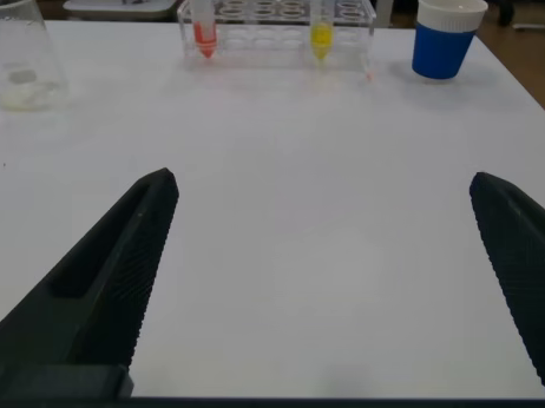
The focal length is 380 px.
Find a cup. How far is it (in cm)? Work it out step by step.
Pixel: (452, 11)
Edge pixels: (416, 32), (471, 38)
Size in pixels = √((471 − 416)² + (38 − 32)²) = 55 px
Actual size ≈ 6.4 cm
Depth = focal length × actual size ÷ size in pixels = 380 × 6.4 ÷ 55 = 44.2 cm
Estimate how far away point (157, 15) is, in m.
1.997
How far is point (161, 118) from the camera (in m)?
0.421
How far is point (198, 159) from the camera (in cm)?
37.0
